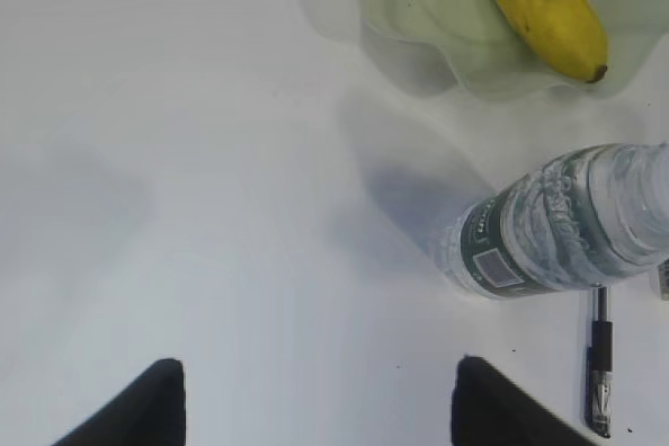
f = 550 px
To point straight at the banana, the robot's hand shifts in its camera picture up.
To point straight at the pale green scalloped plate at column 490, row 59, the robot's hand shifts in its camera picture up.
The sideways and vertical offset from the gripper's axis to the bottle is 10.4 cm right and 0.5 cm up.
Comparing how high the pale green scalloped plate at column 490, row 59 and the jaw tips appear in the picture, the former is higher.
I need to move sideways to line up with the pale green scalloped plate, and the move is 11.5 cm right.
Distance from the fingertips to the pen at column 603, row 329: 27.9 cm.
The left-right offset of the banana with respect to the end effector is 14.4 cm right.
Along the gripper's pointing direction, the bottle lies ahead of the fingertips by 10.6 cm.
